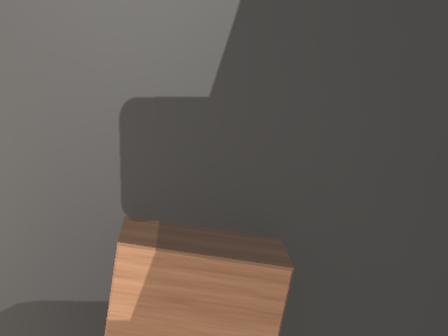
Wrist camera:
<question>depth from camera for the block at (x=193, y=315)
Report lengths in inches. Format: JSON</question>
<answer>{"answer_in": 5.8}</answer>
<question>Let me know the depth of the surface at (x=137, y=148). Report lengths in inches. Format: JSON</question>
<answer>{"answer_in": 6.2}</answer>
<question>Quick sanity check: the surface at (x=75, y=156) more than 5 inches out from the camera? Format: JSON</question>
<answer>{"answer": true}</answer>
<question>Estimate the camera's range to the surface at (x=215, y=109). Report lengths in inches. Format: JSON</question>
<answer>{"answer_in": 6.2}</answer>
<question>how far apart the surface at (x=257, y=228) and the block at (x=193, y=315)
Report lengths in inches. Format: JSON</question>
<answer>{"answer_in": 1.2}</answer>
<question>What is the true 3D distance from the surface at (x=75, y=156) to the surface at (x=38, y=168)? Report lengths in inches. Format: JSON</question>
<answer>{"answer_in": 0.4}</answer>
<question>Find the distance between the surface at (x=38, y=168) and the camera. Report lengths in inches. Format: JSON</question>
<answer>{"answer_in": 6.2}</answer>
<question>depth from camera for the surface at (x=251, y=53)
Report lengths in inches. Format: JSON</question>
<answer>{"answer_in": 6.1}</answer>
